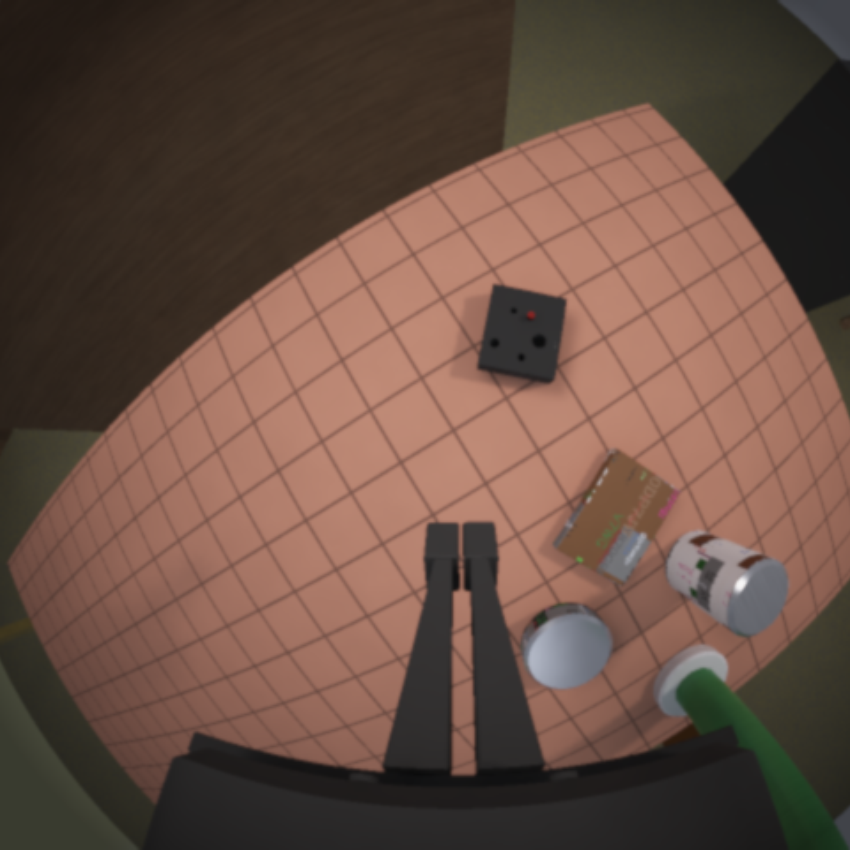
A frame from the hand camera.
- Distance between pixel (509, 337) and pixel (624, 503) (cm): 17.9
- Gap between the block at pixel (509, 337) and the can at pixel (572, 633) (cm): 20.6
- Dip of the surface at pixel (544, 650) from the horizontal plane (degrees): 0
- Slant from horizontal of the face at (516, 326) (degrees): 0
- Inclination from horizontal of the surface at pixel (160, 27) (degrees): 90
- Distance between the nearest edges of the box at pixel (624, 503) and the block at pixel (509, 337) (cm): 8.3
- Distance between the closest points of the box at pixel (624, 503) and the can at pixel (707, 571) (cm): 3.1
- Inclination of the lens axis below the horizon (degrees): 83
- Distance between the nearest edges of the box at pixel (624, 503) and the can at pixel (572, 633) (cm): 3.4
